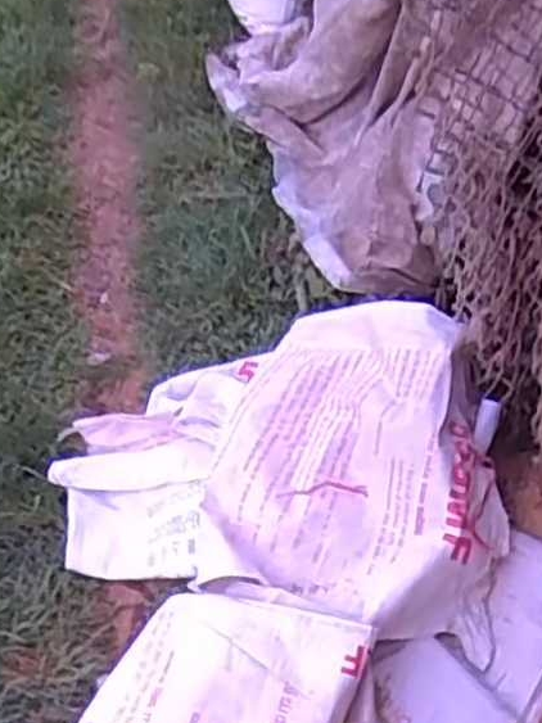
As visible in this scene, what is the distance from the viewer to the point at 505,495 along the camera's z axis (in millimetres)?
1682

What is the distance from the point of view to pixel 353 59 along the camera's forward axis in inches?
89.06

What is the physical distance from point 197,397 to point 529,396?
25.81 inches

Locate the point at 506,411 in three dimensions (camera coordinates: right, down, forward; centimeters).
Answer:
(45.6, 9.8, 171.9)

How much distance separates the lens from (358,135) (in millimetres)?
2350

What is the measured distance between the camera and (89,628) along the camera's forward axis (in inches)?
65.35

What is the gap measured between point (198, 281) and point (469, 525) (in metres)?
0.986

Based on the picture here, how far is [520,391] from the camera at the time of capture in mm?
1712

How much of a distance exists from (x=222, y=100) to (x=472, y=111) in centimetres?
136.2

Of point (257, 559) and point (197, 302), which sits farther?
point (197, 302)

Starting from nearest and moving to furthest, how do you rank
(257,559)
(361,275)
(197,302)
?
1. (257,559)
2. (361,275)
3. (197,302)

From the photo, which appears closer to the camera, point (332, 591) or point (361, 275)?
point (332, 591)

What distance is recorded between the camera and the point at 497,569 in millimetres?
1576

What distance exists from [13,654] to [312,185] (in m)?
1.373

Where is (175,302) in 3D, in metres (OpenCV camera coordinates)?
(-0.220, -0.131, 2.216)

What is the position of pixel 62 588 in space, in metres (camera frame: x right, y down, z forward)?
(-0.389, 0.430, 1.708)

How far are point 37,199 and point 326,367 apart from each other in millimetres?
1118

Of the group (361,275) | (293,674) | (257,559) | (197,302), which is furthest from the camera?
(197,302)

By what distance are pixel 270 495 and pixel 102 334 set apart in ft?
2.519

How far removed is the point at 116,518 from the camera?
182.4cm

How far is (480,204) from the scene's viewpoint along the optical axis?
149.0 centimetres

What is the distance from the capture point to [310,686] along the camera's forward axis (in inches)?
55.92
